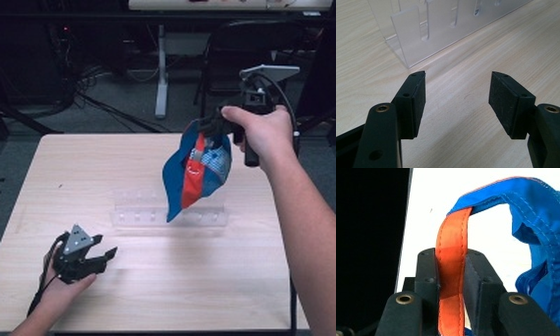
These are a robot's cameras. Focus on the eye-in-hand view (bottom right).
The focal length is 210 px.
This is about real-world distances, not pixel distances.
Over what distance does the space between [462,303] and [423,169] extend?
0.580m

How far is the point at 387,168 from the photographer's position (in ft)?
3.772

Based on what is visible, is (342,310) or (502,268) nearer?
(502,268)

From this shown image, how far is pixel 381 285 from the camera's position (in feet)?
3.841

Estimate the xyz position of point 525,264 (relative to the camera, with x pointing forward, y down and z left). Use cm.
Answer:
(40.5, 2.4, -14.1)

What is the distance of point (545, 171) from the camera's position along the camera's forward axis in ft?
1.284

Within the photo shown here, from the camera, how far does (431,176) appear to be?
0.594 meters

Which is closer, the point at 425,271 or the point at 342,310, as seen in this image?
the point at 425,271

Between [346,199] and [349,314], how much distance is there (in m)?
0.580

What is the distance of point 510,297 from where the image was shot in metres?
0.075

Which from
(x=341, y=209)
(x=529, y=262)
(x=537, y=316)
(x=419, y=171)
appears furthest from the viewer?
(x=341, y=209)

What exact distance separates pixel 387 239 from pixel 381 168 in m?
0.384

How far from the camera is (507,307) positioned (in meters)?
0.070

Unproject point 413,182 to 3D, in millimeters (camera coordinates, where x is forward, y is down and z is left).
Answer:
(649, -214, 108)

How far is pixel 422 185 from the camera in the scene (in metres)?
0.617

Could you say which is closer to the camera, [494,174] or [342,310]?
[494,174]

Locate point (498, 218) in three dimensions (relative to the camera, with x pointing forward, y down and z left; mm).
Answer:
(448, -69, -103)

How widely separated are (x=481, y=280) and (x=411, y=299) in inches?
1.02

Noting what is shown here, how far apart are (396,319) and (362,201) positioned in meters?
1.126

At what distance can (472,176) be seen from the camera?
1.637ft

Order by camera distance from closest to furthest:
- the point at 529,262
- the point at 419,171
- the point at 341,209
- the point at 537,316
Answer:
the point at 537,316 → the point at 529,262 → the point at 419,171 → the point at 341,209

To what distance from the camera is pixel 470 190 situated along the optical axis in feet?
1.642

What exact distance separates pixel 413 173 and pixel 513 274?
0.433 m
